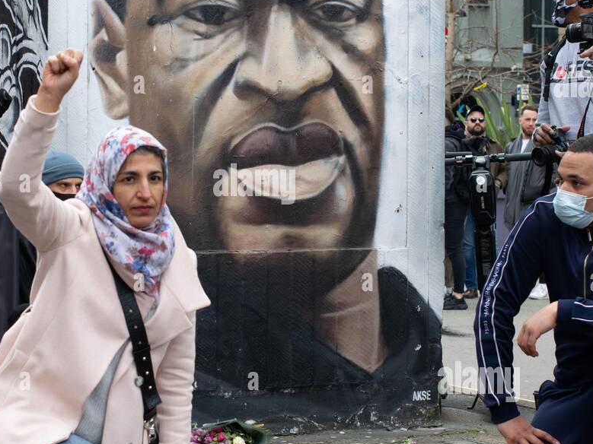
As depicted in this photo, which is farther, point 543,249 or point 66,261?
point 543,249

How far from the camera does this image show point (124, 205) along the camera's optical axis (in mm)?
4138

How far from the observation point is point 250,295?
7.85m

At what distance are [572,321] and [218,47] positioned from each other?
3.37 metres

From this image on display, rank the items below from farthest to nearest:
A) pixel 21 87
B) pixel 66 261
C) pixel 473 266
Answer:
1. pixel 473 266
2. pixel 21 87
3. pixel 66 261

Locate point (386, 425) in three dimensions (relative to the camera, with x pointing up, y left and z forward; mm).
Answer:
(-1200, -529, 8131)

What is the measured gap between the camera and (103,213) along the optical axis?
4.11m

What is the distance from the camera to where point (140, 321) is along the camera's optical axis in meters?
4.09

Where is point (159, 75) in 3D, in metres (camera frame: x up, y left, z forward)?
(0.82, 0.77, 7.67)

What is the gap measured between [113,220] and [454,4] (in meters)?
24.4

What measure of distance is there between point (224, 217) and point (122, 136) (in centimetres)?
374

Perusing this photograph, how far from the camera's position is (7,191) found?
149 inches

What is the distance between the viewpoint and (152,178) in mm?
4168

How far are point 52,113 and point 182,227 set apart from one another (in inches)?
157

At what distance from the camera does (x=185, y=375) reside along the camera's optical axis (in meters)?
4.32

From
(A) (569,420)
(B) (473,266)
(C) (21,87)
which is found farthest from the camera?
(B) (473,266)

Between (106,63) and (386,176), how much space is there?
1805mm

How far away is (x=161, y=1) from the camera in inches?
302

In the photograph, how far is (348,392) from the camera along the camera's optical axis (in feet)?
26.3

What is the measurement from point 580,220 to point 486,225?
11.0 ft

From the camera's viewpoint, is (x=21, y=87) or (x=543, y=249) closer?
(x=543, y=249)

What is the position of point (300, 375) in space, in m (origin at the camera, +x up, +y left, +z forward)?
(-0.88, -0.02, 7.93)
